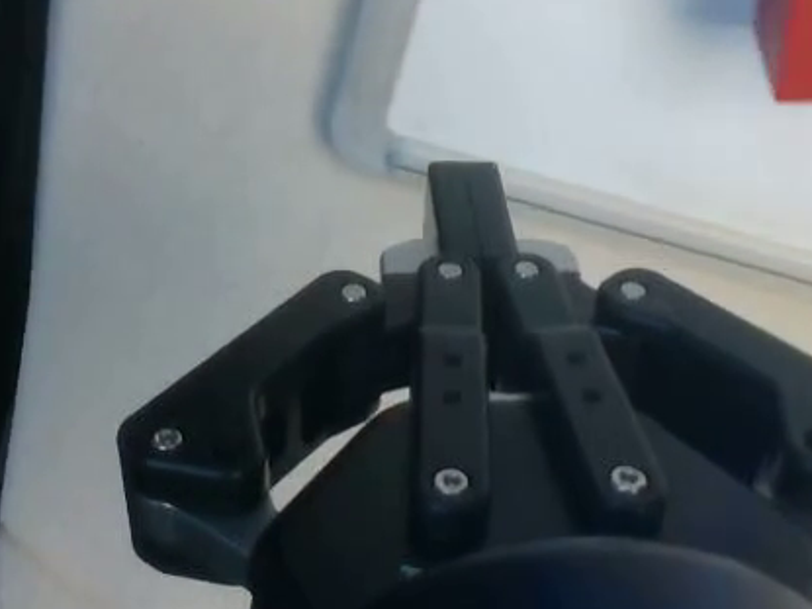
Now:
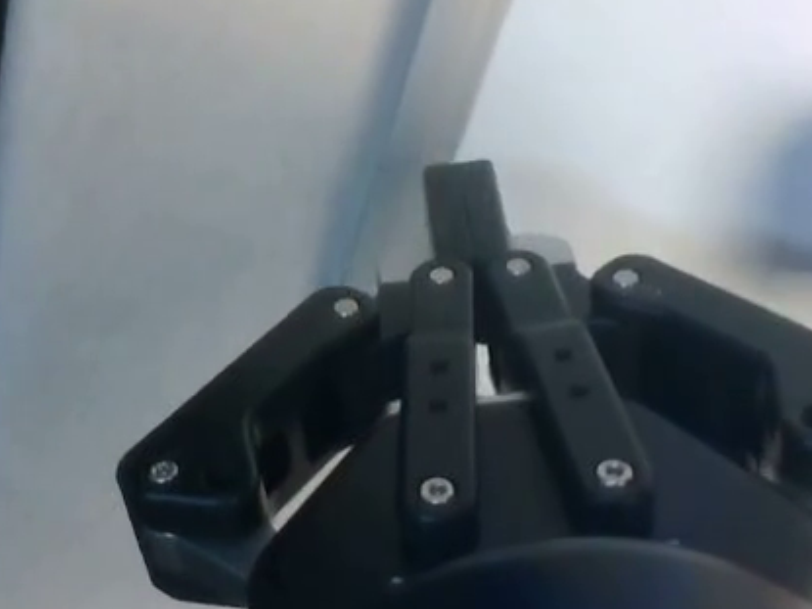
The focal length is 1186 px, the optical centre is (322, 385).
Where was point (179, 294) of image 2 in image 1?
[209, 65]
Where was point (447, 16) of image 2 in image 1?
out of view
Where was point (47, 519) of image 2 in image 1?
[93, 289]
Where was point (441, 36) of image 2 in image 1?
out of view
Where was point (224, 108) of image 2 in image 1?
out of view
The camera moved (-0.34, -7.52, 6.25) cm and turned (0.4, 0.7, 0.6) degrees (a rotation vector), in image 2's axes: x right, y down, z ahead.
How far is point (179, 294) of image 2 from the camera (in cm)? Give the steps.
Same point in image 1: (209, 65)
Lens distortion: small
With the camera's turn undone = (209, 65) rotated by (-0.4, -0.7, -0.6) degrees = (191, 75)
Parallax in y = 75 - 294 = -219 px
Pixels from centre = 75 - 385 = -310 px
Depth = (focal length * move down - pixels from centre * move ahead) / parallax = (1186 * (-7.52) - (-310) * 6.25) / (-219) = (-8918.72 - (-1937.5)) / (-219) = -6981.22 / (-219) = 31.9 cm
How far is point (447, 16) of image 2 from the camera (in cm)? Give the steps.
Same point in image 1: out of view, so can't triangulate
Depth ~ 26.4 cm
